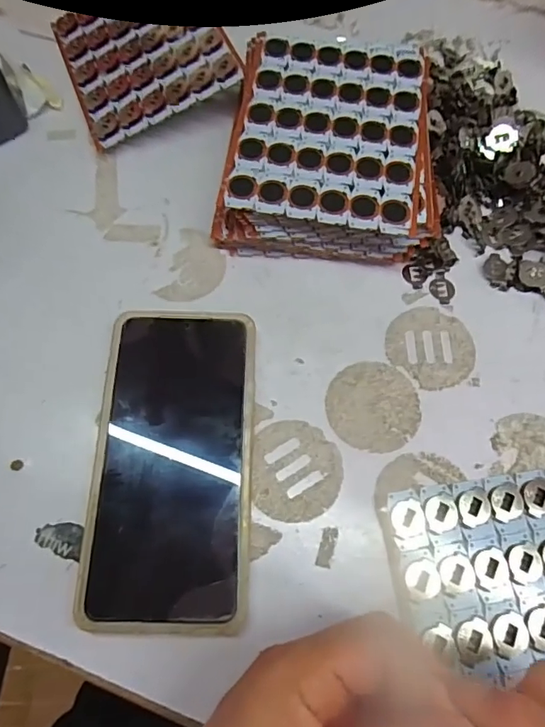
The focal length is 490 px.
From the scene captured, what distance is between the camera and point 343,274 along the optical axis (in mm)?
316

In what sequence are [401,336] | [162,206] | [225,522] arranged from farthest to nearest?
[162,206], [401,336], [225,522]

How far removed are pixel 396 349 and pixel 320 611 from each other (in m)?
0.152

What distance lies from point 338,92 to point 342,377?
19.0 centimetres

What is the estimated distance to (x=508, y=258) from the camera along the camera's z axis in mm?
320

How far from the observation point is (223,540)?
0.244 metres

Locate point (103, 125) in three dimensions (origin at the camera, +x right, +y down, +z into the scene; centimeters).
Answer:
(-11.8, -16.6, 34.2)

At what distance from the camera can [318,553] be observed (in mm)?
255

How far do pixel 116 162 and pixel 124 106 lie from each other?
4.1 cm

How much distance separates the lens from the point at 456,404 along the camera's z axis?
0.942ft

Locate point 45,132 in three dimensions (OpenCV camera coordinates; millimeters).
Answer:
(-164, -167, 354)

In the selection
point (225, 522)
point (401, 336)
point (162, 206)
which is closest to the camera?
point (225, 522)

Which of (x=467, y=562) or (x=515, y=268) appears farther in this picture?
(x=515, y=268)

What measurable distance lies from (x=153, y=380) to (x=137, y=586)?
4.15 inches

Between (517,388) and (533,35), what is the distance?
12.71 inches

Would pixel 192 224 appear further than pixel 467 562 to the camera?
Yes

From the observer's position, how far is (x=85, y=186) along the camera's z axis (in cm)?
33.9

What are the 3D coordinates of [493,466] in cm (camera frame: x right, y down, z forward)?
(12.3, 5.8, 27.4)

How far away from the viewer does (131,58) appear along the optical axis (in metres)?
0.362

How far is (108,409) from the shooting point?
267mm

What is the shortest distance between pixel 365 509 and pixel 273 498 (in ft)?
0.163

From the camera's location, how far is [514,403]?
0.288 m

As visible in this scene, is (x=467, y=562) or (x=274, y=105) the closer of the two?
(x=467, y=562)
